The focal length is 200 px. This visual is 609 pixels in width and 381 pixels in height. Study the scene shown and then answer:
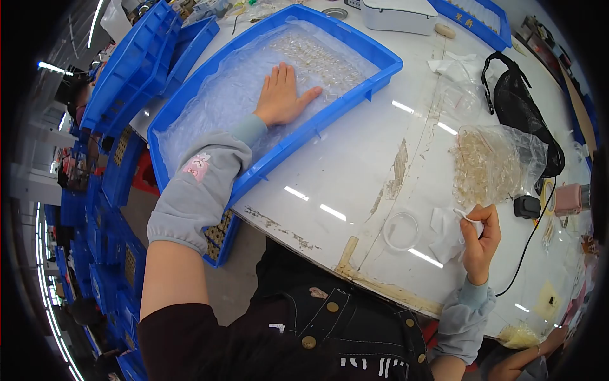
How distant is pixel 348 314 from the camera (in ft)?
0.719

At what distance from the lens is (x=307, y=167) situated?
0.354 meters

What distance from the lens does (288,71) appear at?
37.0 cm

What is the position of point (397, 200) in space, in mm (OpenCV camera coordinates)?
(152, 7, 314)

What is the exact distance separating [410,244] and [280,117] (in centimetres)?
31.9

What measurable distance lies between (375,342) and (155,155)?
1.924ft

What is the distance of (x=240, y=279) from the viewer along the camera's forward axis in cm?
125.7

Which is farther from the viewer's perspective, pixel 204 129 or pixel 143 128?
pixel 143 128

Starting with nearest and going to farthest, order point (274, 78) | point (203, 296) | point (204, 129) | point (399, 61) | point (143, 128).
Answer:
1. point (203, 296)
2. point (399, 61)
3. point (274, 78)
4. point (204, 129)
5. point (143, 128)

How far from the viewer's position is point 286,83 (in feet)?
1.177

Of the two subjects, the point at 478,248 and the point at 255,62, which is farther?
the point at 255,62

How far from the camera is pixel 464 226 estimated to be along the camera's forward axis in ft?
0.720

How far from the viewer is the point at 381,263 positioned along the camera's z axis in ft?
1.016

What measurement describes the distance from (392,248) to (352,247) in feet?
0.232

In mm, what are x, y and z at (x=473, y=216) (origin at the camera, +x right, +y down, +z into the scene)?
(241, 30, 209)

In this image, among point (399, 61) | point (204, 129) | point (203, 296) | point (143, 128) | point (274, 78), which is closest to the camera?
point (203, 296)

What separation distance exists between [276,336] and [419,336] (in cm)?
21.5

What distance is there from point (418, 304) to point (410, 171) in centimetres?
25.2

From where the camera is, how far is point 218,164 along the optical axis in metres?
0.264

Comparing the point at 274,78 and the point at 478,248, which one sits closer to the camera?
the point at 478,248

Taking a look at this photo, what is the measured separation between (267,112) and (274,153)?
8.8 centimetres

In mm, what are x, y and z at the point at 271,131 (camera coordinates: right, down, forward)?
(-75, -128, 366)

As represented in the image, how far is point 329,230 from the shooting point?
33.1cm
